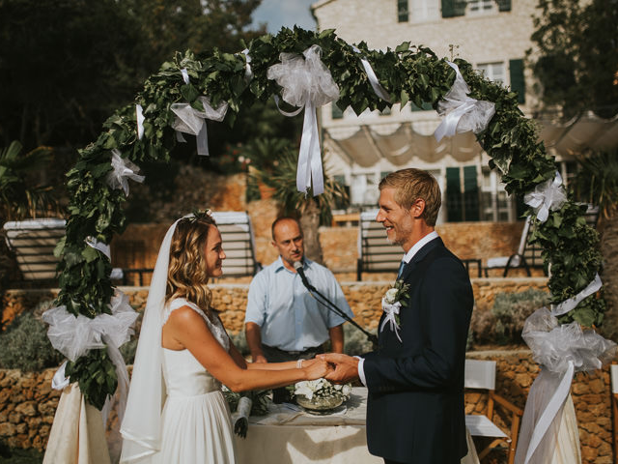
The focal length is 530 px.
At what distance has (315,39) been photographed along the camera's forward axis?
347 cm

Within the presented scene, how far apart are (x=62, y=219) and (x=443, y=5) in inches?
551

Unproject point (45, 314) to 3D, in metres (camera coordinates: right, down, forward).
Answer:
(-1.69, 0.53, 3.39)

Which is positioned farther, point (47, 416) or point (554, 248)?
point (47, 416)

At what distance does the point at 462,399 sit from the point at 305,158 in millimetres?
1775

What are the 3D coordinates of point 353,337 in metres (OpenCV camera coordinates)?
(0.62, 1.47, 7.43)

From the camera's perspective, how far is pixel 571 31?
15734 mm

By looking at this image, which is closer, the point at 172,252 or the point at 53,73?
the point at 172,252

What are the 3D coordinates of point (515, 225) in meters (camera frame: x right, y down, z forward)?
(4.95, -0.15, 12.84)

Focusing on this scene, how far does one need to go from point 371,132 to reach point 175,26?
10.8 m

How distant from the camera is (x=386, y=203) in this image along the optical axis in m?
2.84

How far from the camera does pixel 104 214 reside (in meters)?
3.48

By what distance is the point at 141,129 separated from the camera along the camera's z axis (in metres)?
3.44

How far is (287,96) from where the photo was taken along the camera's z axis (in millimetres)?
3456

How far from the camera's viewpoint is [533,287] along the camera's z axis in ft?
26.8

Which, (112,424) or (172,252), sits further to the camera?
(112,424)

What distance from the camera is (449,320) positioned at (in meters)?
2.50

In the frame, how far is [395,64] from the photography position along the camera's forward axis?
11.9 feet

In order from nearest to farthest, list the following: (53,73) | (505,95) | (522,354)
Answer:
(505,95)
(522,354)
(53,73)

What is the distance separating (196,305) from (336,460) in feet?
4.74

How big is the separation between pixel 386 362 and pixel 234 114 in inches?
76.5

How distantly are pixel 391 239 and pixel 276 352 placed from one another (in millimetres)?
2274

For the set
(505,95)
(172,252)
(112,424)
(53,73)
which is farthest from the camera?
(53,73)
